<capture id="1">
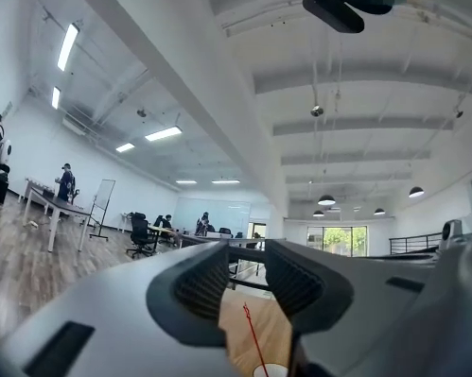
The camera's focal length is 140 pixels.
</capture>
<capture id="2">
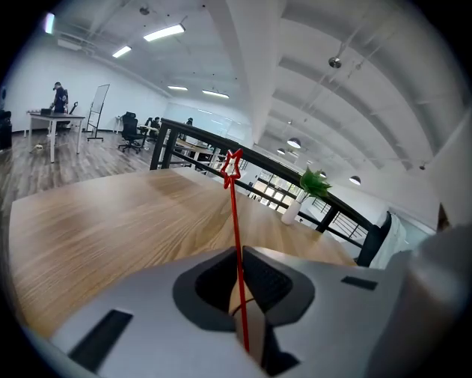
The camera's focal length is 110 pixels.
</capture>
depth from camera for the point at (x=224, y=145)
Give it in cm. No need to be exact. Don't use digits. Sixty-eight centimetres.
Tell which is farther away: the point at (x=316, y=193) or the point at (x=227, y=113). The point at (x=227, y=113).
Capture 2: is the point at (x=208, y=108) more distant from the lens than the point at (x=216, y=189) Yes.
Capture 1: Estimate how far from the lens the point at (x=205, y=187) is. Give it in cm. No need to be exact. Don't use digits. Six hundred eight centimetres.
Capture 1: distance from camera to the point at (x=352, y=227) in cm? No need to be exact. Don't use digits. Four hundred forty-six centimetres.
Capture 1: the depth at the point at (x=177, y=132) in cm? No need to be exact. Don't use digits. Two hundred sixty-nine centimetres.
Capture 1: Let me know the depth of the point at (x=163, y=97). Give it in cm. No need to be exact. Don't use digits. Two hundred sixty-two centimetres.
